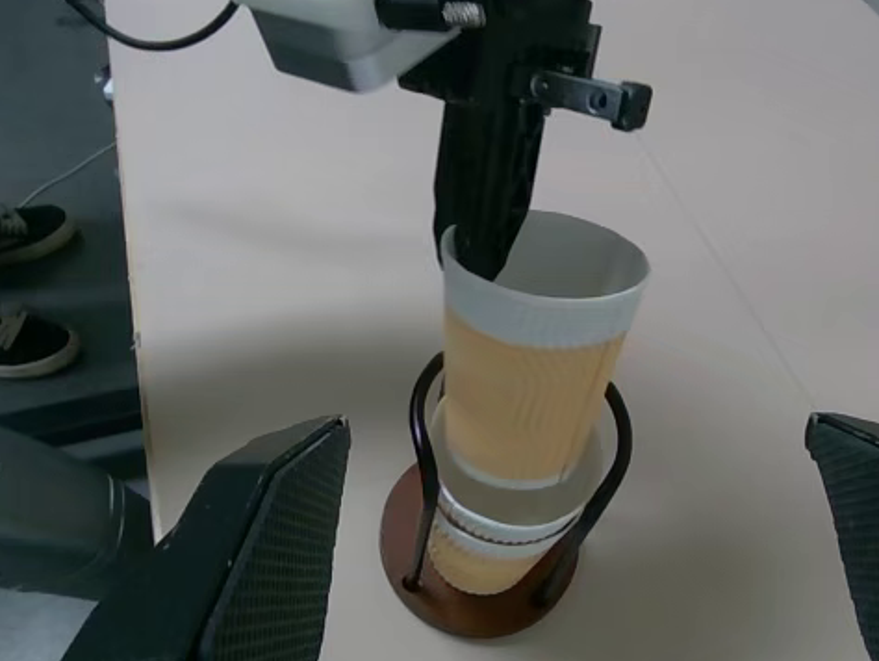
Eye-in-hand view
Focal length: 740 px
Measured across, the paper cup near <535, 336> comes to 5.9cm.
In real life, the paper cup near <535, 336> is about 10.1cm long.
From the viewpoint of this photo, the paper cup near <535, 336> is 22.6cm away.
